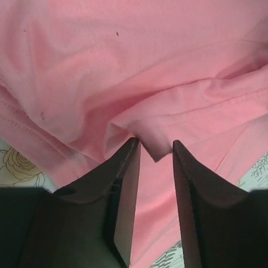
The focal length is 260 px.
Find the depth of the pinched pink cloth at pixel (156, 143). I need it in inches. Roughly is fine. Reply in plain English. Along the camera's viewing axis, the pinched pink cloth at pixel (156, 143) is 6 inches out.
